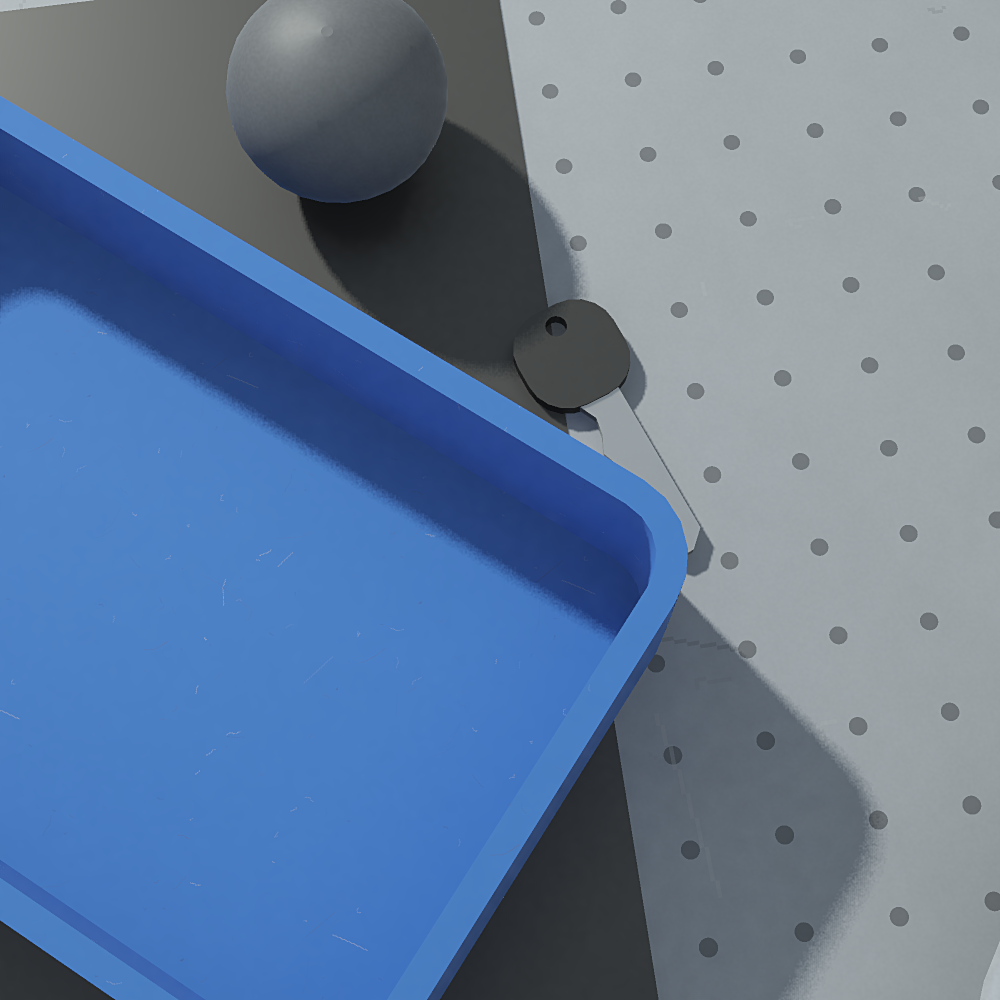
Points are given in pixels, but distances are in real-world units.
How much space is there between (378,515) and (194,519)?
3.3cm

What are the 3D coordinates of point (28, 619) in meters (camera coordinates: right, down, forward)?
(-0.082, 0.021, 0.312)

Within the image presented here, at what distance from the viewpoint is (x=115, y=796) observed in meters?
0.303

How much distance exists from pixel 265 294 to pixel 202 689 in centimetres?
6.9

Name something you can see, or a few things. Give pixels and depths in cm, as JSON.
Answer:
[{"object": "key", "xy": [593, 389], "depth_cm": 32.4}]

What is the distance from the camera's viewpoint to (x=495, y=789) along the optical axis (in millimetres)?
303

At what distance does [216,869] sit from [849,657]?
11.5cm

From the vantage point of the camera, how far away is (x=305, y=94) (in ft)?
0.998

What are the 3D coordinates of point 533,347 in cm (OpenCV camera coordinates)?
(0.6, -2.8, 32.6)

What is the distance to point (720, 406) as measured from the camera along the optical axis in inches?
12.86

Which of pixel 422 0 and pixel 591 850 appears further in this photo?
pixel 422 0

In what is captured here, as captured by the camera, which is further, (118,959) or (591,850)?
(591,850)

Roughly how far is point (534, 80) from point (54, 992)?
0.188 m

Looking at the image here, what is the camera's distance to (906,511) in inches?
12.63

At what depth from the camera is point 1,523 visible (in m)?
0.317

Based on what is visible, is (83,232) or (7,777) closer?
(7,777)

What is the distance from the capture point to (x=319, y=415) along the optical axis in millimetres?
323

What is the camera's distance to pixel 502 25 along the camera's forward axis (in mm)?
350
